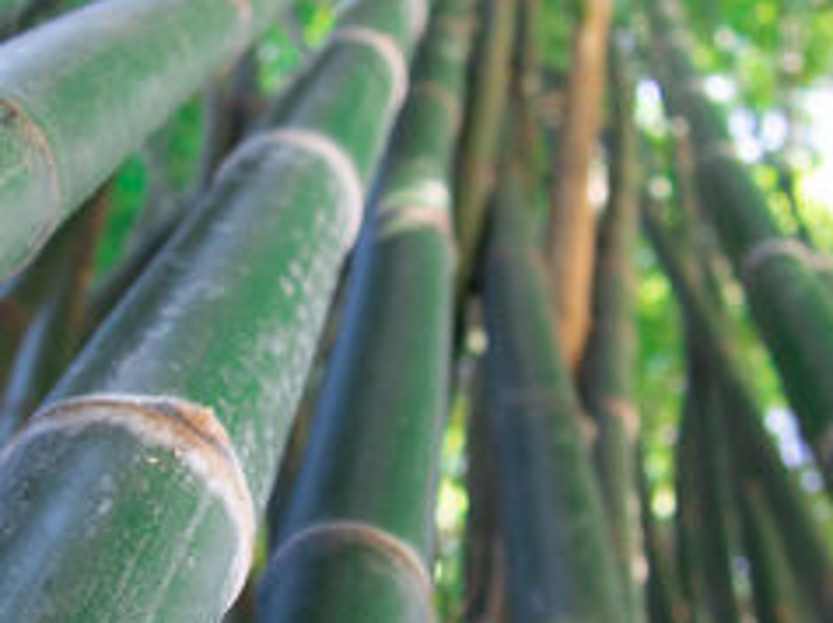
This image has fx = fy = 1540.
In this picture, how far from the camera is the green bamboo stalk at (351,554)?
87.9 centimetres
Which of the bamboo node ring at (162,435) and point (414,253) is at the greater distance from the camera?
point (414,253)
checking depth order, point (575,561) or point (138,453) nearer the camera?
point (138,453)
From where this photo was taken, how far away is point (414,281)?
113.5 centimetres
